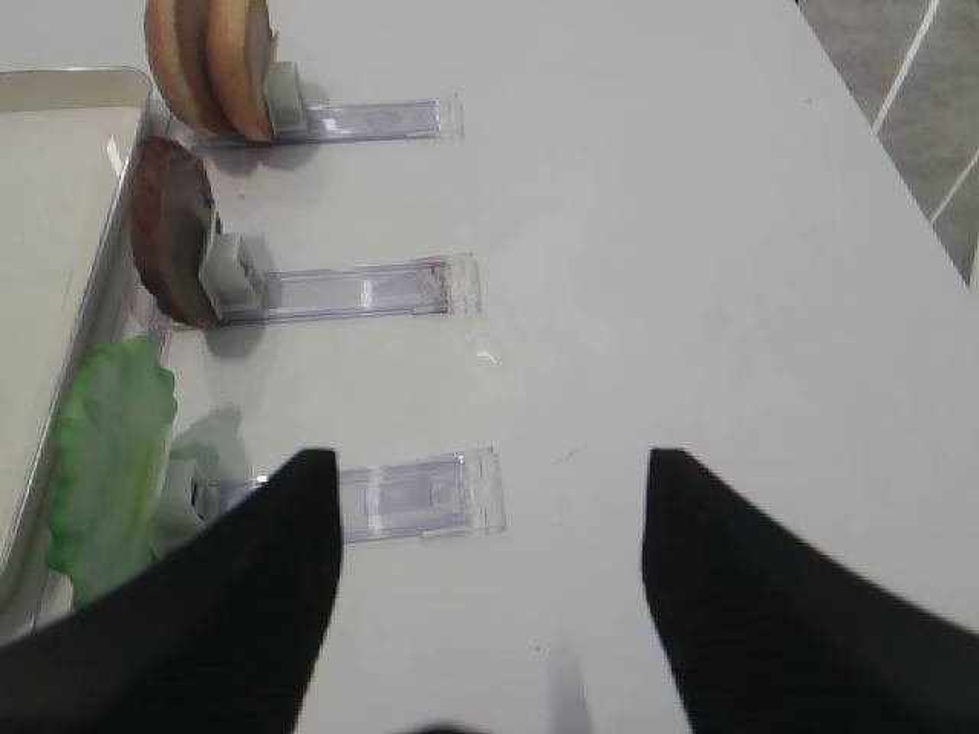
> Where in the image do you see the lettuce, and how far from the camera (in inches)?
(107,461), 9.2 in
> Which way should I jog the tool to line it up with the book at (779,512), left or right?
not in the image
